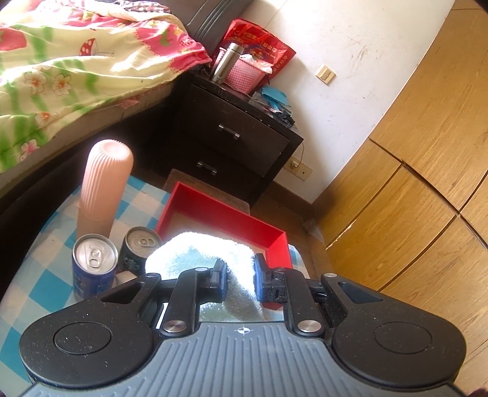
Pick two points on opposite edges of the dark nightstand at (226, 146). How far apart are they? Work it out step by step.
True size ≈ 50.1 cm
Edge pixels: (170, 116), (276, 174)
Size in pixels = √((276 - 170)² + (174 - 116)²) = 121 px
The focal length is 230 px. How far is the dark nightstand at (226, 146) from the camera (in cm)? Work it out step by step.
Distance from the camera = focal length × true size / size in pixels = 230 × 50.1 / 121 = 95.2 cm
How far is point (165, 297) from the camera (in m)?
0.088
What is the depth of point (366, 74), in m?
1.019
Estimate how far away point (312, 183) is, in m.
1.418
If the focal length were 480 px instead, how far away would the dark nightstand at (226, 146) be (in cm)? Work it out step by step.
Distance from the camera = focal length × true size / size in pixels = 480 × 50.1 / 121 = 198.7 cm
